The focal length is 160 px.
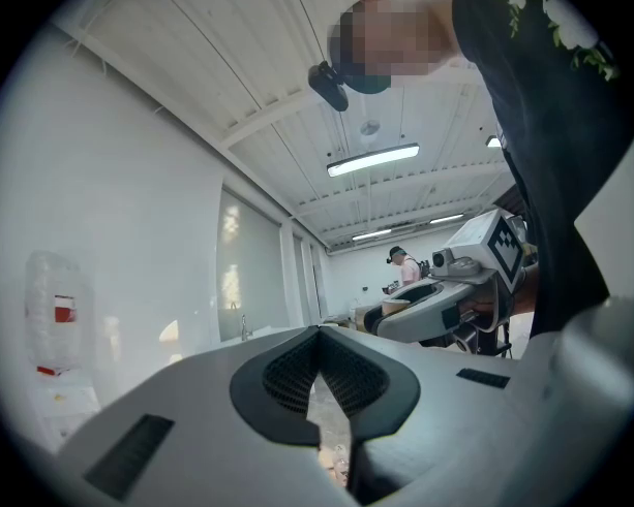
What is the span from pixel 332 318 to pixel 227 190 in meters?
3.23

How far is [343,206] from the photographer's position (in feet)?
11.04

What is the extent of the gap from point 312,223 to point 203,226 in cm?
295.4

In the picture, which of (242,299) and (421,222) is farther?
(421,222)

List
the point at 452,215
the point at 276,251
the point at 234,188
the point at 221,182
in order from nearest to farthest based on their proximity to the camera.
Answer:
the point at 221,182, the point at 234,188, the point at 276,251, the point at 452,215

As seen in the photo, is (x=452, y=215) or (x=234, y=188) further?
(x=452, y=215)

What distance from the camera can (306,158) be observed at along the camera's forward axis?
2.01 m

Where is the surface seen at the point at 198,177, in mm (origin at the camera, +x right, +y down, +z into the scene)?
(-1173, -754, 1227)

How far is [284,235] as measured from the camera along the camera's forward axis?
123.32 inches

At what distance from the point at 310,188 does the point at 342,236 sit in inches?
83.04

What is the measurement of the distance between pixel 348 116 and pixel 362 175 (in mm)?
1193

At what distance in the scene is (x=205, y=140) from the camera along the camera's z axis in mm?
1301

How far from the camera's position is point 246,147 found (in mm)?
1616

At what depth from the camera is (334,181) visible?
260.2 cm

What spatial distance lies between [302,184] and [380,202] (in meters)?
1.97

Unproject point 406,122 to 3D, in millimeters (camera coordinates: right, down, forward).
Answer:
(1154, -1683, 1473)

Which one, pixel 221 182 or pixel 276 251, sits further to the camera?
pixel 276 251

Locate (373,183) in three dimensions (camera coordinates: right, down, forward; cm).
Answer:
(110.1, -136.2, 277.1)

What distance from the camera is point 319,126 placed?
60.38 inches

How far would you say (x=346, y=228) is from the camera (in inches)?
172.96

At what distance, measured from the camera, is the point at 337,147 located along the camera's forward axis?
1870 mm

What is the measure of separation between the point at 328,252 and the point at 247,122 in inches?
158.62

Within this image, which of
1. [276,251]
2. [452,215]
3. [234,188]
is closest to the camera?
[234,188]
